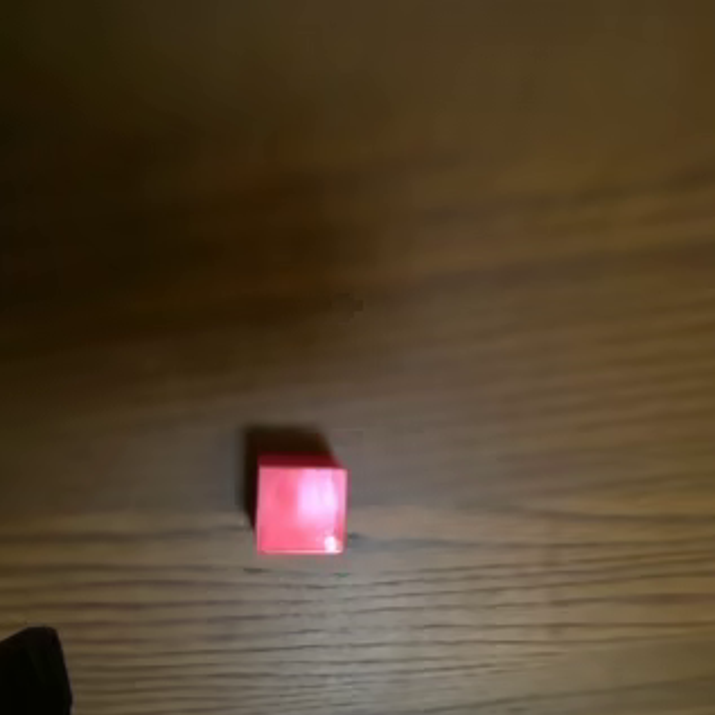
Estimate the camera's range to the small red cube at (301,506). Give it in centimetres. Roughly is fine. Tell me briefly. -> The depth of the small red cube at (301,506) is 22 cm.
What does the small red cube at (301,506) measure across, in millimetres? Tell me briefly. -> Measured across, the small red cube at (301,506) comes to 27 mm.
